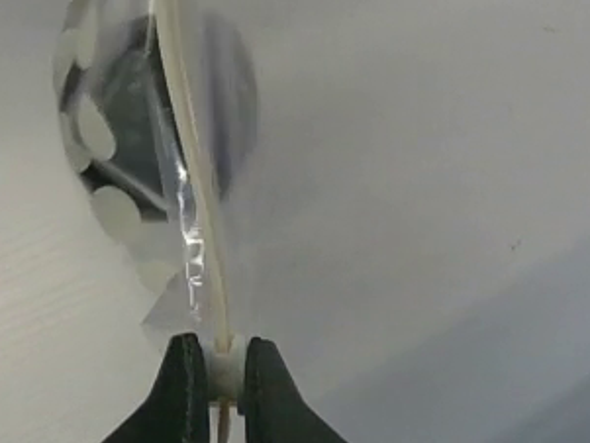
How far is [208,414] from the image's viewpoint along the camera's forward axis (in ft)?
0.330

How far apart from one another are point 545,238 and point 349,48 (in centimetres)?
13.6

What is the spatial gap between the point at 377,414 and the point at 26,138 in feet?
0.695

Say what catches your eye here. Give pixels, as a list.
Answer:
- cream zipper [187,110]
- food [128,89]
- bag [116,196]

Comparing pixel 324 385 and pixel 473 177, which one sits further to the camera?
pixel 473 177

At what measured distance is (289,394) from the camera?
11.2cm

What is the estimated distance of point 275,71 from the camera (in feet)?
1.287

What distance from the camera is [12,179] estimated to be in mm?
360

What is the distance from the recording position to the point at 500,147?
0.393 metres

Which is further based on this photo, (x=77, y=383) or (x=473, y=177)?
(x=473, y=177)

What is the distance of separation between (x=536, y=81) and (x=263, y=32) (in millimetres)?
142

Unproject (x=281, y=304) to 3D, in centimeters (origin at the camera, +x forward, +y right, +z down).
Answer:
(35.7, -0.7, 3.9)

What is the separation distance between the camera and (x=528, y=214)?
1.260 feet

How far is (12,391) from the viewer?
0.332 metres

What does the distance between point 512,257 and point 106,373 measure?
0.199m

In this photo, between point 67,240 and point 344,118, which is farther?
point 344,118

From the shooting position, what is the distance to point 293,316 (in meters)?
0.356

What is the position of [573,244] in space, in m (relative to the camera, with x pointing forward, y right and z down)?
(0.382, 0.134, 0.011)
